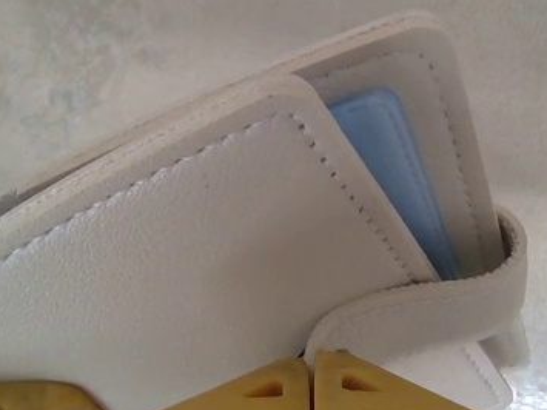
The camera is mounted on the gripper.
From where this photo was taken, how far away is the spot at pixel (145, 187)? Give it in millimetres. 74 millimetres.
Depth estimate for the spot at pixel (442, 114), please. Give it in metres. 0.080 metres.
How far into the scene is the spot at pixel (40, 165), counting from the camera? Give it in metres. 0.369 metres.
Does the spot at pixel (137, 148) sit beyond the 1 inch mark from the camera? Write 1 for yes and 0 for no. 1
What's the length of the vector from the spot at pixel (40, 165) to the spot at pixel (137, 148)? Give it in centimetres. 32.2 centimetres.
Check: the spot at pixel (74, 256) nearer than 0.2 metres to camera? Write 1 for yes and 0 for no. 1
